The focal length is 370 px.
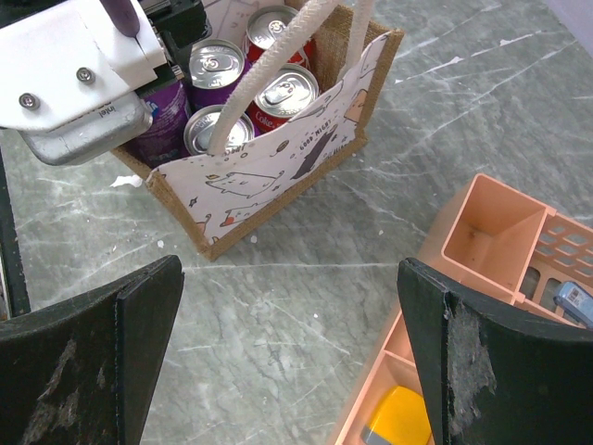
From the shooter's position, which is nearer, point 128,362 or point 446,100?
point 128,362

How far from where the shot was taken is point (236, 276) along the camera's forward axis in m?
0.361

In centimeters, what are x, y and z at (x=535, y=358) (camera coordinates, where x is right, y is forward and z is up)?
(4.3, 6.7, -2.6)

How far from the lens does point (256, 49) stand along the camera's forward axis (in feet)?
1.023

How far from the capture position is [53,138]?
0.129 meters

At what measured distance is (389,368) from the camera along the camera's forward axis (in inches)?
11.95

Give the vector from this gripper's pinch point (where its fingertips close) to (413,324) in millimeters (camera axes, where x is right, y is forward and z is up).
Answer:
(44, -16, -22)

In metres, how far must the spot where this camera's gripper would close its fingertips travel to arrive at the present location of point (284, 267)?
0.218

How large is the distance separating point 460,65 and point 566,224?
0.824 feet

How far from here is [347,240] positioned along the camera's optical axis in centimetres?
37.5

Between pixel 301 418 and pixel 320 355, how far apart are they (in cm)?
5.6

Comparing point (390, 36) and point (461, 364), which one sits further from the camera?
point (390, 36)

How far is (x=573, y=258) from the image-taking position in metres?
0.333

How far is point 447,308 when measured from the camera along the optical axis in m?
0.105

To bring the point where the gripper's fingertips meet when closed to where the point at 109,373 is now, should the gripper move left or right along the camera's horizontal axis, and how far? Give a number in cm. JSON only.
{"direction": "left", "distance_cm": 4.5}

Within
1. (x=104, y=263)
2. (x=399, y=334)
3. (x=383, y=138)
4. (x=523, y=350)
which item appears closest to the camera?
(x=523, y=350)

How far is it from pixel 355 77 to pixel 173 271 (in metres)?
0.202

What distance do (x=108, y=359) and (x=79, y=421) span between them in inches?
0.57

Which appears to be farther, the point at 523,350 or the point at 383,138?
the point at 383,138

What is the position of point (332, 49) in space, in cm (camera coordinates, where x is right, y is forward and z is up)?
(2.4, 30.9, 14.5)

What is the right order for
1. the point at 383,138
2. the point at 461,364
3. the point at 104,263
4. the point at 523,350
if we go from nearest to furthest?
the point at 523,350 → the point at 461,364 → the point at 104,263 → the point at 383,138

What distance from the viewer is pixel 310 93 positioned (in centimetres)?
29.7

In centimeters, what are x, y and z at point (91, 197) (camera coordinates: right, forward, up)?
(-22.6, 38.5, 2.3)

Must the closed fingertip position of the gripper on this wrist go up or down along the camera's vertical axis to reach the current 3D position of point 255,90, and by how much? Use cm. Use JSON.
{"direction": "up", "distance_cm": 7.8}

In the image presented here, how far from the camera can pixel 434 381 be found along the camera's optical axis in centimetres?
11.3

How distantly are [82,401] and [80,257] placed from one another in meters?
0.336

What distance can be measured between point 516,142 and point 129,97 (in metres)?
0.423
